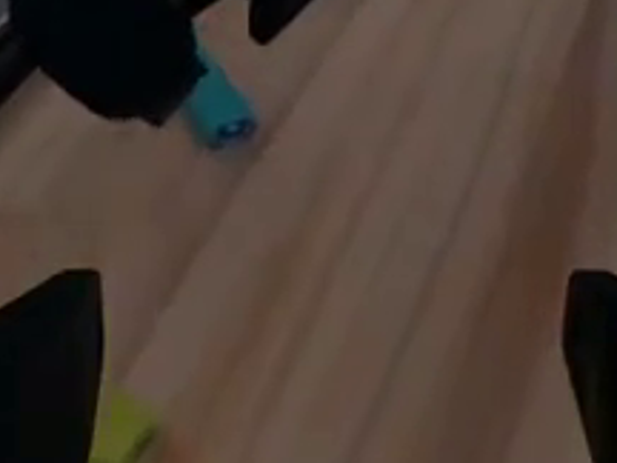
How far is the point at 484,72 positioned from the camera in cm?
47.8

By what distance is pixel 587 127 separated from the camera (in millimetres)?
456

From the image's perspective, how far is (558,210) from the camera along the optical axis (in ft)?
1.381

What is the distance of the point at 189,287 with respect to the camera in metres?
0.384

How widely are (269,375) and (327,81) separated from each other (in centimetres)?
17.1

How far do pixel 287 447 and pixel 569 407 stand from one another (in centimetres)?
10.8

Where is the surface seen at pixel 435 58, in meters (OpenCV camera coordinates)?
(0.066, -0.091, 0.483)

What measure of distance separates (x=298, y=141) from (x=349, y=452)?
0.158m

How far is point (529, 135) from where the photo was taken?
451mm

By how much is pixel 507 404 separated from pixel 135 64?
0.614 ft

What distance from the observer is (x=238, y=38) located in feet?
1.597

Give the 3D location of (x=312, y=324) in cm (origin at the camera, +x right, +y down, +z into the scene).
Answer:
(0.1, 3.7, 37.6)

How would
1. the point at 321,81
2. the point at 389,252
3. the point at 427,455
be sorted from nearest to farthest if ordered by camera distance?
the point at 427,455 < the point at 389,252 < the point at 321,81

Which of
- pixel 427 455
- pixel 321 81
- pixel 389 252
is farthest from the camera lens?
pixel 321 81

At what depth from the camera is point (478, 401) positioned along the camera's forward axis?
1.179 ft

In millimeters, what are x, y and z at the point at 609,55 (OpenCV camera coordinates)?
(158, -93, 491)

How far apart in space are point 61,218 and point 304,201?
0.355ft

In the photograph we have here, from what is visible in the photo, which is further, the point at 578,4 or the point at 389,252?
the point at 578,4

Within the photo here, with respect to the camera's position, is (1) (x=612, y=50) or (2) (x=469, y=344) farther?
(1) (x=612, y=50)

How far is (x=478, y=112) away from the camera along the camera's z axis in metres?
0.459

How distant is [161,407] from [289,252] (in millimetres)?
89

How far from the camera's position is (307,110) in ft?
1.494
